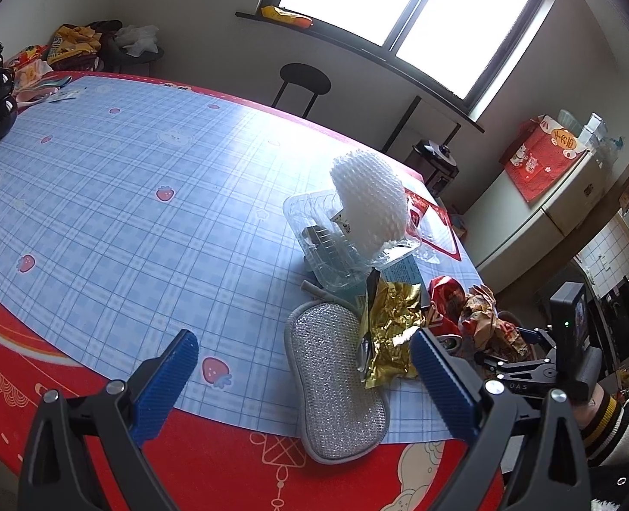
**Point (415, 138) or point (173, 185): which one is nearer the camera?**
point (173, 185)

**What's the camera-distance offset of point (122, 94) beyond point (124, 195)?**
139 mm

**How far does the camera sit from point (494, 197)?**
1462 mm

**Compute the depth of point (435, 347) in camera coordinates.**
91 mm

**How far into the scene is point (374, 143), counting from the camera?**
1476 mm

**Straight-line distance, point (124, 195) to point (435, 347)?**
358 mm

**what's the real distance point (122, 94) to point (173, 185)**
394 mm

